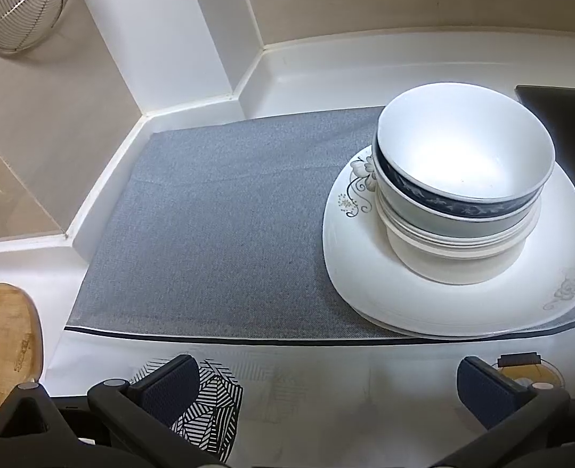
In camera coordinates, the grey mat seen at (215, 238) has a depth of 16 inches.
Between the spot at pixel (391, 8) and the spot at pixel (540, 118), the one that comes first in depth is the spot at pixel (540, 118).
distance from the grey mat seen at (215, 238) to the spot at pixel (540, 118) is roughly 16 inches
The spot at pixel (526, 157) and the spot at pixel (391, 8) are 18 inches apart.
In this image, the depth of the spot at pixel (490, 184) is roughly 9 inches.
The estimated distance from the spot at pixel (230, 441) to the spot at pixel (490, 184) is 10 inches.
Measured in 3D, the distance from the spot at pixel (508, 321) to the spot at pixel (509, 90) is 15 inches.
As far as I can tell, the spot at pixel (509, 90) is 18 inches from the camera.
